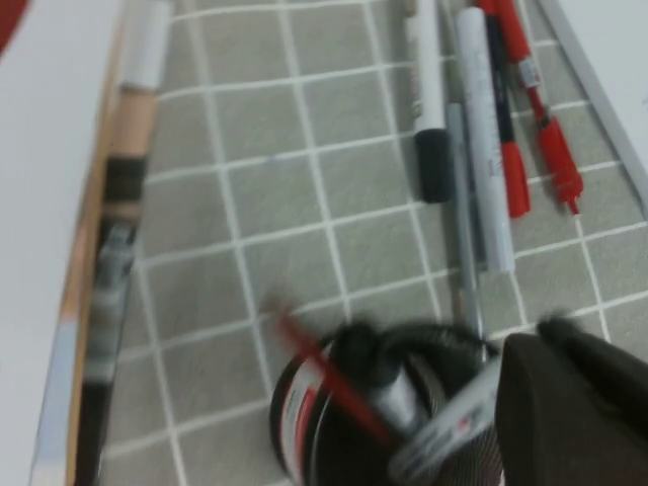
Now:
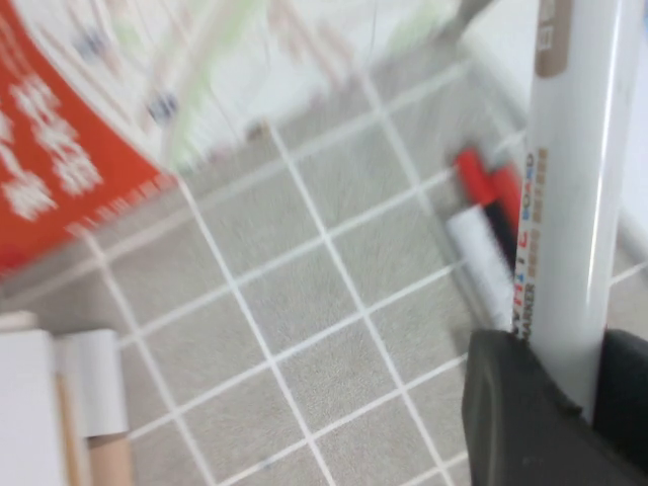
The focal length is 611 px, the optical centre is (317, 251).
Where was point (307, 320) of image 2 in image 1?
[333, 57]
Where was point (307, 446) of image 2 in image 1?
on the gripper
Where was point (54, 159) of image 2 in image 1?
out of view
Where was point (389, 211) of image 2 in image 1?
out of view
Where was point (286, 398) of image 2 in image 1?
[300, 113]
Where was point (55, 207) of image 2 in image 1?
out of view
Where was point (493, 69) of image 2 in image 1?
out of view
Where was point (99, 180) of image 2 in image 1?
out of view
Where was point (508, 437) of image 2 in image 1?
on the gripper
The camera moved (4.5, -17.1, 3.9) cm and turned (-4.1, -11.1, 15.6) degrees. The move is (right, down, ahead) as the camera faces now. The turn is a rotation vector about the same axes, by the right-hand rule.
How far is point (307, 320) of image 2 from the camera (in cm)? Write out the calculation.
Same point in image 1: (333, 57)
Lens distortion: small
Corrected for the turn = (333, 57) rotated by (4.1, 11.1, -15.6) degrees = (392, -9)
Shift in y = -9 - 320 = -329 px
Pixels from centre = -9 - 251 = -260 px
Depth = (focal length * move down - pixels from centre * move ahead) / shift = (611 * (-17.1) - (-260) * 3.9) / (-329) = (-10448.1 - (-1014)) / (-329) = -9434.1 / (-329) = 28.7 cm
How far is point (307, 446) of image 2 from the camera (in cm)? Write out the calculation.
Same point in image 1: it moves with the camera, so can't triangulate
Estimated depth: about 5.1 cm
